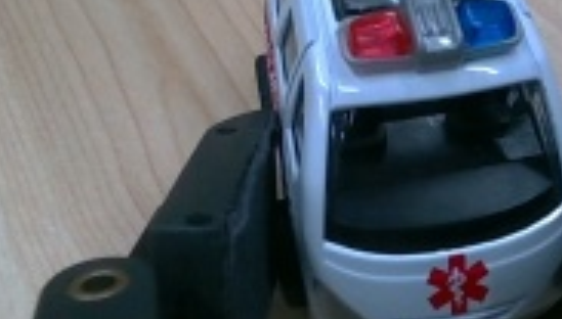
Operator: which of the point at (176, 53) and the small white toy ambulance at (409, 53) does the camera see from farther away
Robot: point at (176, 53)
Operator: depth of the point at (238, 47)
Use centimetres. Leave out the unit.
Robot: 13.2
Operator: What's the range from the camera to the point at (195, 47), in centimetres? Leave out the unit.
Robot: 13.3
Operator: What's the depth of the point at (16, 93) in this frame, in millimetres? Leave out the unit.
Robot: 132
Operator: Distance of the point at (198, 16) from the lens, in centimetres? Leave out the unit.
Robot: 13.7
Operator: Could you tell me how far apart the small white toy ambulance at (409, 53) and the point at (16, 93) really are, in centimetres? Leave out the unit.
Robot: 8.6
